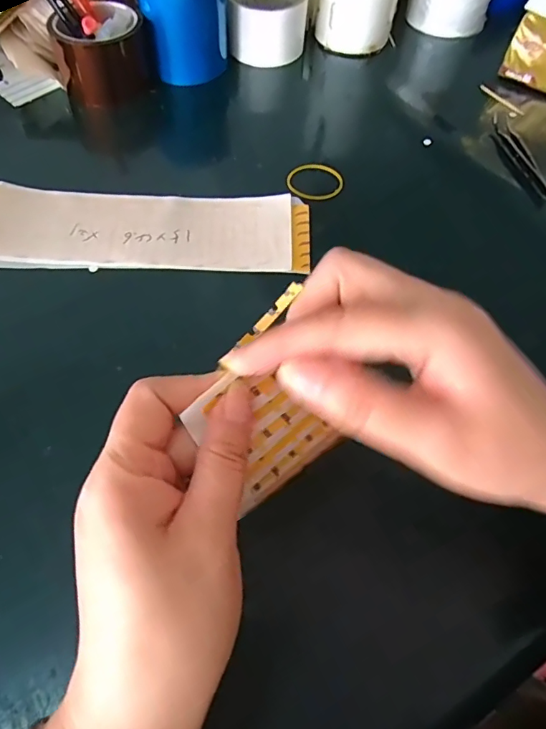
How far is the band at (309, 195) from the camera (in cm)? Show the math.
Opposite edges: (285, 182), (344, 182)
True span ≈ 5.4 cm
Span in pixels = 344 - 285 = 59 px
Focal length ≈ 490 px
Depth = focal length * true span / span in pixels = 490 * 5.4 / 59 = 44.8 cm
